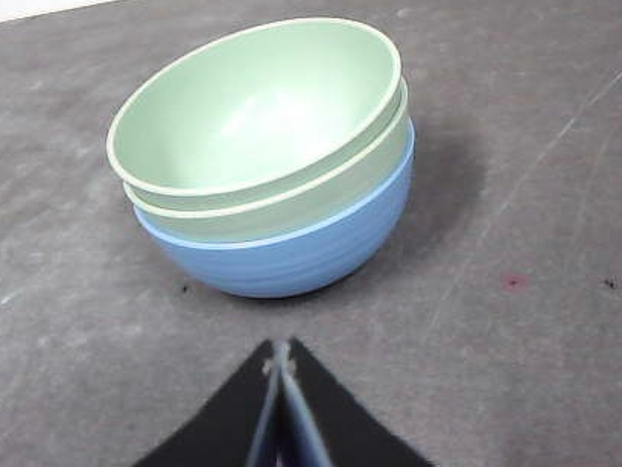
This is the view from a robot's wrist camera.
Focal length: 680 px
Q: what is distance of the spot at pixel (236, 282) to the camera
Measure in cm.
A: 29.0 cm.
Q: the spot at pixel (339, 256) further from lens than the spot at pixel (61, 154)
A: No.
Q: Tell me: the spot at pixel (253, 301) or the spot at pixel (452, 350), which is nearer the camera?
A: The spot at pixel (452, 350).
